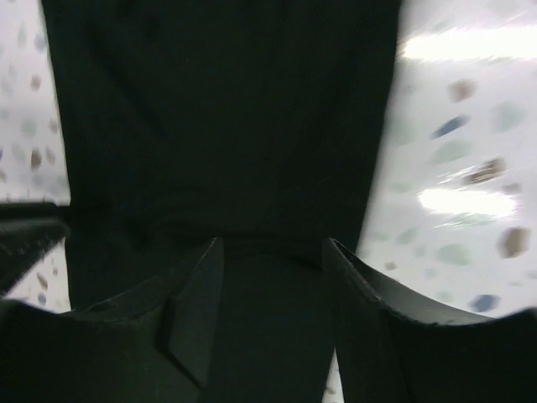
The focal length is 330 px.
The black cloth at column 224, row 119 is how far from the camera?
Options: 50 mm | 105 mm | 218 mm
218 mm
What lateral offset separates the black cloth at column 224, row 119 from the gripper's fingertips?
Options: right by 32 mm | left by 32 mm
left by 32 mm
